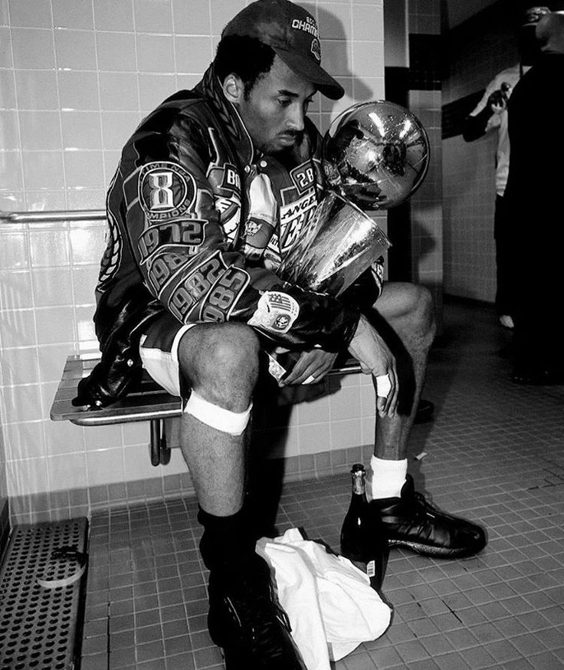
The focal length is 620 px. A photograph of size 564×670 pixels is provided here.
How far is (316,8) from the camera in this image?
6.74 feet

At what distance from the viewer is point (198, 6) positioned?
1.94 metres

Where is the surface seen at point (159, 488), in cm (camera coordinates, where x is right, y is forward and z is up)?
(-42, 211, -52)

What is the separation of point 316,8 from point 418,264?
2729 mm

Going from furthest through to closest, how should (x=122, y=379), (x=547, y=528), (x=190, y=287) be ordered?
(x=547, y=528)
(x=122, y=379)
(x=190, y=287)

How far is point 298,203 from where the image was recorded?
1.72 metres

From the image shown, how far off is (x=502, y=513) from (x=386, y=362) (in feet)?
2.57

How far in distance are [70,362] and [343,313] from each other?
3.20 ft

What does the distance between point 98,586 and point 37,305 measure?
864mm

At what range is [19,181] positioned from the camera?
1859 mm

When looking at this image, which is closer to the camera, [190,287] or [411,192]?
[190,287]

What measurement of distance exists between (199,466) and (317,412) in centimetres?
109

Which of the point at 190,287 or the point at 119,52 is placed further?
the point at 119,52

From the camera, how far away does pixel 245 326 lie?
4.05 ft

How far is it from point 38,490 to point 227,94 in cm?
136

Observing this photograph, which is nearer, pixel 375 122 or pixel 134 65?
pixel 375 122

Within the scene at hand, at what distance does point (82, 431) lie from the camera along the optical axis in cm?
202

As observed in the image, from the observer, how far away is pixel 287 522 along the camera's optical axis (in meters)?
1.88

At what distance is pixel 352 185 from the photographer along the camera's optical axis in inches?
64.2

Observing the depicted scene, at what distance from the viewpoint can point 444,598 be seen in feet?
4.79

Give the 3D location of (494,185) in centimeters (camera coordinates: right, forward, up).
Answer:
(207, 602, 146)

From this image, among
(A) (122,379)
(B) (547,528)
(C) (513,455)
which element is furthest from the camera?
(C) (513,455)

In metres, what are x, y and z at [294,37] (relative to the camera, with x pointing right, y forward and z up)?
(0.03, 1.42, 0.68)
